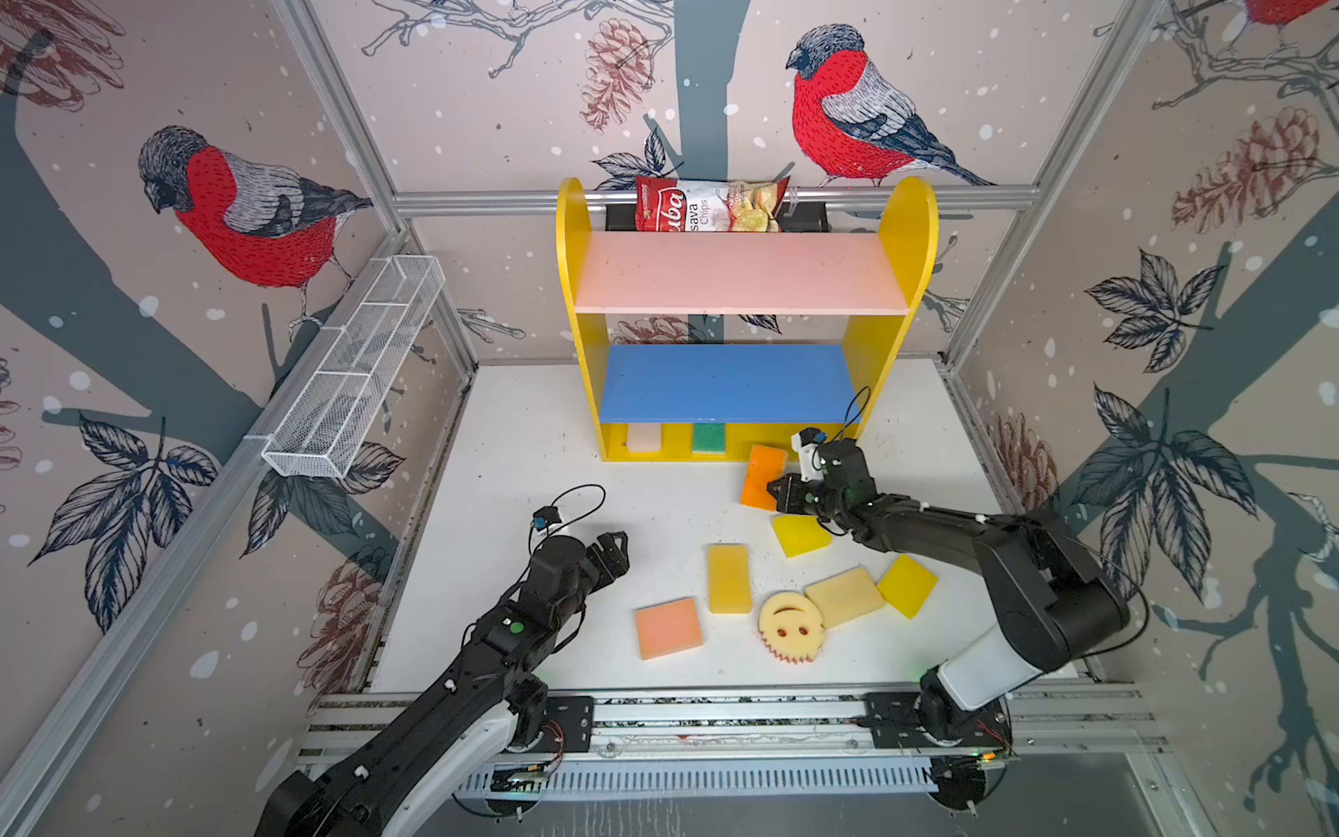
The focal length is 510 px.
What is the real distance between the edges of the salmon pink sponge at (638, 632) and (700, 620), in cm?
10.4
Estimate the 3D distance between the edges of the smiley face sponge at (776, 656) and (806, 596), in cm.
10.5
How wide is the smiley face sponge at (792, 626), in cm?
10.7
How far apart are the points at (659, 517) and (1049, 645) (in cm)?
63.9
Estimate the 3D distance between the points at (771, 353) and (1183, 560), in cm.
69.0
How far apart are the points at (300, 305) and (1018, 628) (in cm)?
100.3
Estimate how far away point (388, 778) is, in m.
0.450
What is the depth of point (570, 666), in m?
0.810
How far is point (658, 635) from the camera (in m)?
0.824
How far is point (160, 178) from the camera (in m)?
0.558
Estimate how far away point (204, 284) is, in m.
0.603
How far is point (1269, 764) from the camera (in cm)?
60.2
